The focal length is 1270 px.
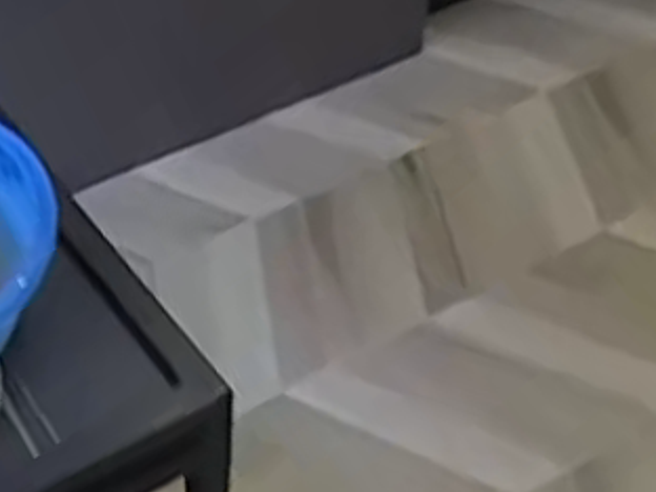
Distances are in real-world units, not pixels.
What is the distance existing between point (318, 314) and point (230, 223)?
18.2 cm

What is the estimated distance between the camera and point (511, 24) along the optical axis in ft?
7.061

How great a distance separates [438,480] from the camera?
158.3 centimetres

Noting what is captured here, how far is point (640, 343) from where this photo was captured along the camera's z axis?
1647 millimetres

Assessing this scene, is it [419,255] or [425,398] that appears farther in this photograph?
[419,255]

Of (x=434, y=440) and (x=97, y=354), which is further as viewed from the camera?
(x=434, y=440)

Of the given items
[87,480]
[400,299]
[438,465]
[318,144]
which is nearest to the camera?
[87,480]

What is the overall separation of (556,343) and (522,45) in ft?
2.067

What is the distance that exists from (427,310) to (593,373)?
0.230 meters

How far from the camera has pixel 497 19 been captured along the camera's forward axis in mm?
2159

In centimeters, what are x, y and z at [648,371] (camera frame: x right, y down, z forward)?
(39.4, 15.6, 163.1)

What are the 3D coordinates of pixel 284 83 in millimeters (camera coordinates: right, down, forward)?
(-73, -274, 2155)

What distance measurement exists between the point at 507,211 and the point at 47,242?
895mm

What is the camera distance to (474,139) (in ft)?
6.409

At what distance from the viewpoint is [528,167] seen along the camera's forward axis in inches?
76.92

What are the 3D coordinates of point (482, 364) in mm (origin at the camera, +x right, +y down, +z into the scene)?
(198, 154, 1678)

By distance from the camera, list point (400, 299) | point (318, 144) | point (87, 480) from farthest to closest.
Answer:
point (318, 144), point (400, 299), point (87, 480)

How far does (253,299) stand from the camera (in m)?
1.716

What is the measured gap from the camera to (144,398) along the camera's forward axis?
0.991 m

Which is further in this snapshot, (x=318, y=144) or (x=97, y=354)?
(x=318, y=144)

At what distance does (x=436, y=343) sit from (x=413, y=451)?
0.559 feet

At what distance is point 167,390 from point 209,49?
1.216 metres

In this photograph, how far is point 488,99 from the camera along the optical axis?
2.027 metres
